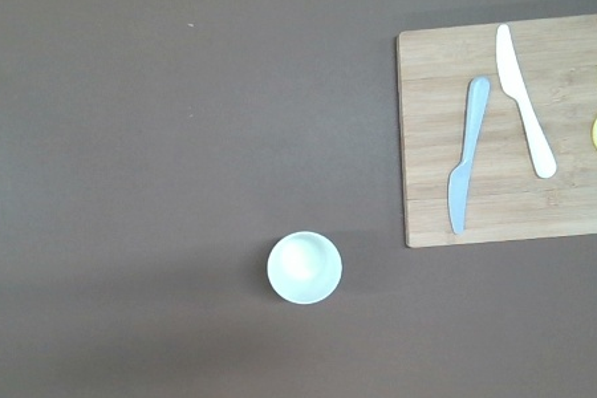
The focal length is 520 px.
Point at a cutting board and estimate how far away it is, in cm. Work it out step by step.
Pixel: (596, 194)
Endpoints: (547, 19), (564, 235)
Apparent size = √((564 − 547)² + (235 − 19)²) = 217 px
Actual size ≈ 24.0 cm
Depth = focal length × actual size / apparent size = 520 × 24.0 / 217 = 57.5 cm
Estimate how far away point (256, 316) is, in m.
0.62
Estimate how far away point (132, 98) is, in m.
0.59
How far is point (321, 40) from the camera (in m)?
0.57
